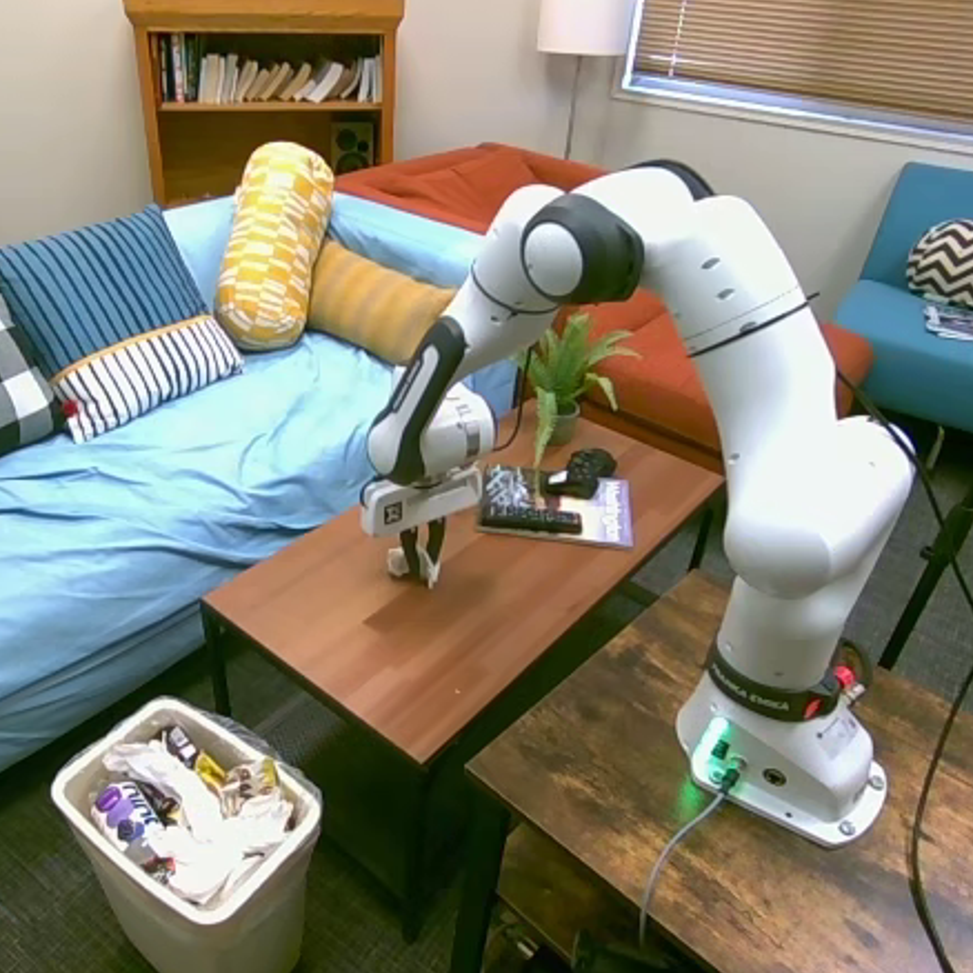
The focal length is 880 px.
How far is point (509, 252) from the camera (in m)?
0.94
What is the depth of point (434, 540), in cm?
136.4
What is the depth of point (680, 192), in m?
0.84
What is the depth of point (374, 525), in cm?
127.6
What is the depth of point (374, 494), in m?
1.27
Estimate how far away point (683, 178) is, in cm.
85.0
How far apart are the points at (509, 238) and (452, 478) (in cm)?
44.6
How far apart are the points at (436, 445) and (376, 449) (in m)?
0.08
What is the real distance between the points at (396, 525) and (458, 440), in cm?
21.0
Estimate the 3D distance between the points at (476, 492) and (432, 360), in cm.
36.7
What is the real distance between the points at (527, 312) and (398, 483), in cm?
28.4
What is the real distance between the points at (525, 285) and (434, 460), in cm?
26.7
